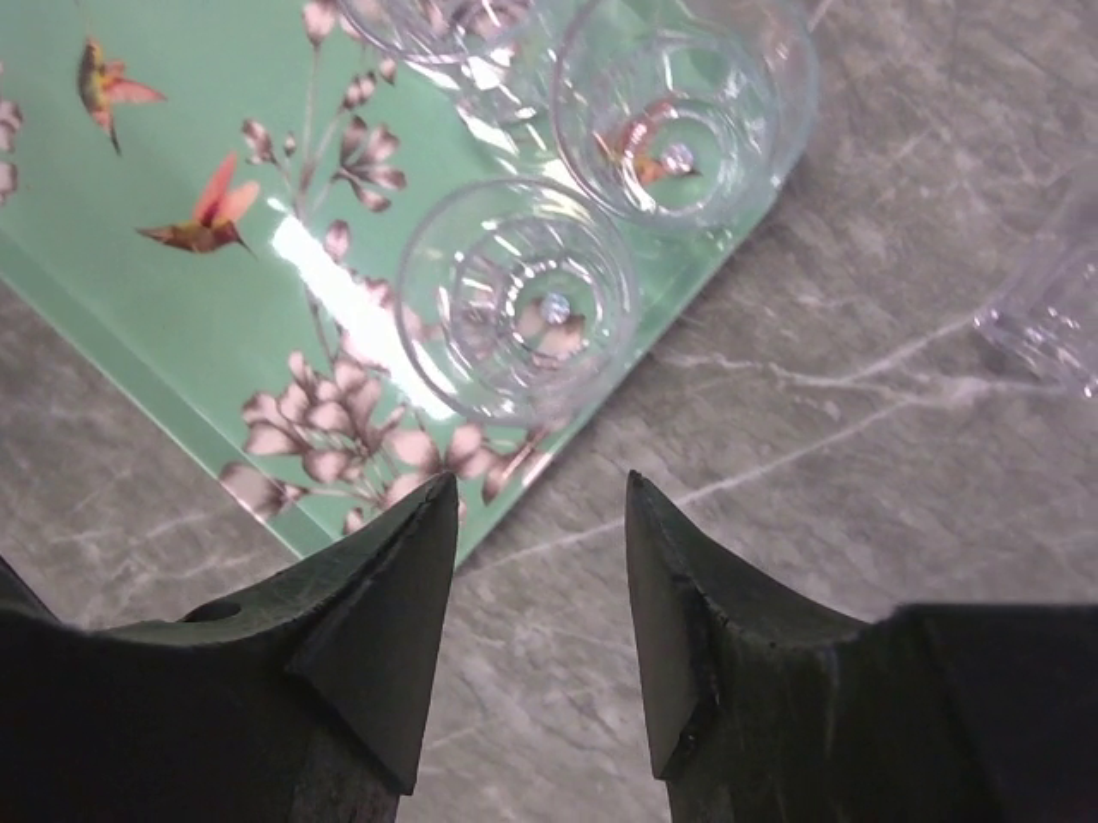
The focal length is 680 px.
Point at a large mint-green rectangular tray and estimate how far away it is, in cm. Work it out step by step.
Pixel: (299, 407)
Edges: (127, 392), (423, 79)
Span in pixels = √((423 - 127)² + (392 - 79)²) = 431 px
True span ≈ 21.7 cm
Depth = focal length · true span / span in pixels = 680 · 21.7 / 431 = 34.2 cm
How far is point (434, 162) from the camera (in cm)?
31.4
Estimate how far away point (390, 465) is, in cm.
33.4
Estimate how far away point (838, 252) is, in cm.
29.3
